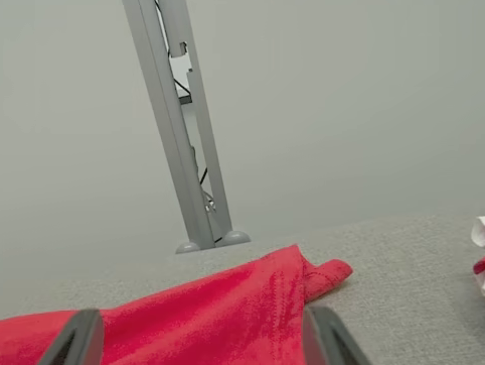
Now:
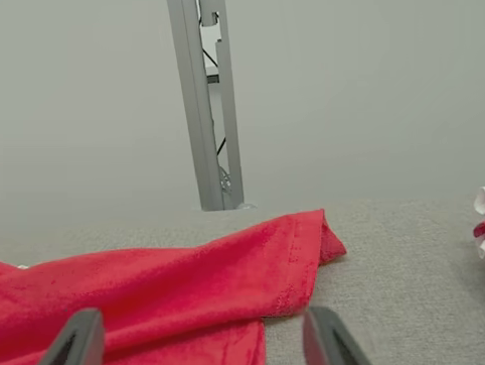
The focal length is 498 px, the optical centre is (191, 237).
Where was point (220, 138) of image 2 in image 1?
[202, 167]
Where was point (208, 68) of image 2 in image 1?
[181, 95]
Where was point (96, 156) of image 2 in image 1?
[76, 197]
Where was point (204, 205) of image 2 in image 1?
[191, 235]
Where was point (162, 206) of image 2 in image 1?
[149, 241]
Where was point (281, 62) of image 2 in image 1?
[256, 84]
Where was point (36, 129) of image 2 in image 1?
[12, 175]
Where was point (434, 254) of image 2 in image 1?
[433, 292]
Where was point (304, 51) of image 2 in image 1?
[279, 72]
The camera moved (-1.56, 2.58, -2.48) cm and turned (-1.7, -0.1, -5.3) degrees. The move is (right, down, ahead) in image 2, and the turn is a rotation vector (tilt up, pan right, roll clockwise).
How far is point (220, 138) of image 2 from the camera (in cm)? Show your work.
Match in image 1: (202, 167)
Lens distortion: small
Without the rotation = (202, 167) rotated by (1.7, 0.1, 5.3) degrees = (210, 153)
Disparity in y = 153 - 138 = 15 px
Pixels from centre = 153 - 237 = -84 px
Depth = (focal length * move down - pixels from centre * move ahead) / disparity = (498 * 2.58 - (-84) * (-2.48)) / 15 = (1284.84 - 208.32) / 15 = 1076.52 / 15 = 71.8 cm
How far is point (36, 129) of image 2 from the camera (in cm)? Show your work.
Match in image 1: (12, 175)
Lens distortion: small
Without the rotation = (12, 175) rotated by (1.7, 0.1, 5.3) degrees = (19, 144)
Disparity in x = 19 - 36 = -17 px
Pixels from centre = 19 - 191 = -172 px
Depth = (focal length * move right - pixels from centre * move ahead) / disparity = (498 * (-1.56) - (-172) * (-2.48)) / (-17) = (-776.88 - 426.56) / (-17) = -1203.44 / (-17) = 70.8 cm
